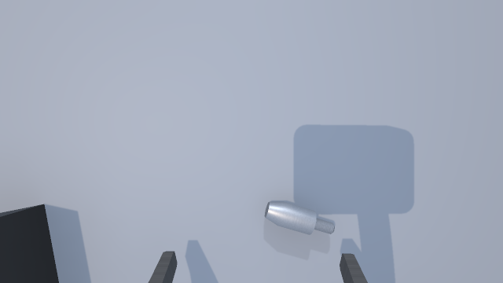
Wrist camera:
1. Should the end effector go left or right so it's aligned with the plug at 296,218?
right
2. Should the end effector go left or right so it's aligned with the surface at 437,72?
right
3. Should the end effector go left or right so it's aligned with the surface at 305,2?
right
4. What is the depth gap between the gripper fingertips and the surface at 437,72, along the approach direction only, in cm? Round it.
7
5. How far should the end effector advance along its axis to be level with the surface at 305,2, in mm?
79
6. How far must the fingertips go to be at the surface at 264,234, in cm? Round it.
2
